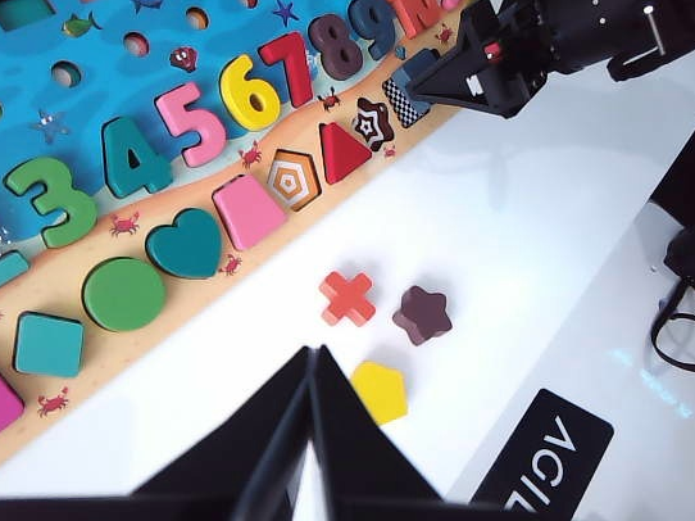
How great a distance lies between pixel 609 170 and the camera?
46.2 centimetres

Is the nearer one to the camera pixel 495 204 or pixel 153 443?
pixel 153 443

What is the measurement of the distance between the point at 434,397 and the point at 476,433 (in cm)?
3.2

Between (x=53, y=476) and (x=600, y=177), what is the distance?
412 millimetres

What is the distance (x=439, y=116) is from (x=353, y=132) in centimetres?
8.2

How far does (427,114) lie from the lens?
392 mm

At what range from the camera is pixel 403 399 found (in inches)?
11.80

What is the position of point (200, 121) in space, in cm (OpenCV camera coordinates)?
(-7.1, -6.7, 28.3)

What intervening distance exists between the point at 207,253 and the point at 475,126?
231mm

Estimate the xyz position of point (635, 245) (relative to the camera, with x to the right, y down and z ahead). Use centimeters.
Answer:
(24.3, -1.2, 49.6)

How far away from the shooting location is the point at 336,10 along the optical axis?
1.160ft

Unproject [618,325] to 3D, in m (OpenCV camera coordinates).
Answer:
(0.209, 0.050, 0.451)

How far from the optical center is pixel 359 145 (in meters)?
0.34

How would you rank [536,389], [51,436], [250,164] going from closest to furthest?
[51,436] → [250,164] → [536,389]

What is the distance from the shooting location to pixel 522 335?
0.36m

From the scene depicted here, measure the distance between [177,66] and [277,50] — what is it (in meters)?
0.06

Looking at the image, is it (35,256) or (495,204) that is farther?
(495,204)

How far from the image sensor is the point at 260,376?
0.29 metres

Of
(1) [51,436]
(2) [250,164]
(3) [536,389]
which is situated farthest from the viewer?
(3) [536,389]

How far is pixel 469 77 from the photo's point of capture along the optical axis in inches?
12.27

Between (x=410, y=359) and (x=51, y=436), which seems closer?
(x=51, y=436)

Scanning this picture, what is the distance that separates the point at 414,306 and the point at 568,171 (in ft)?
0.65

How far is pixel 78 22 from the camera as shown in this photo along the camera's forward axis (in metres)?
0.26
